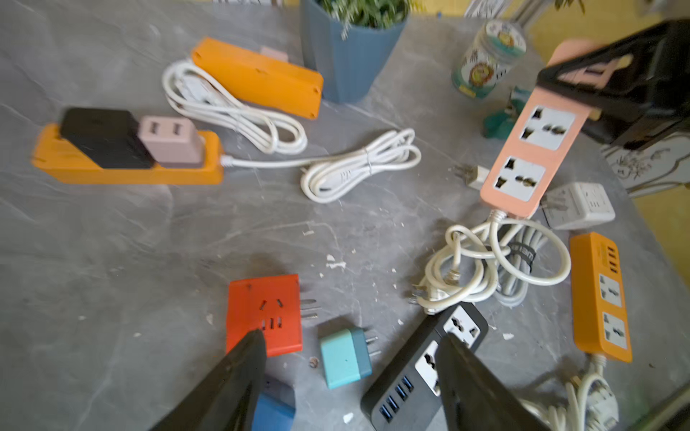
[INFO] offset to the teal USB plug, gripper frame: Left by 1 millimeter, down by 135 millimeters, forward by 87 millimeters
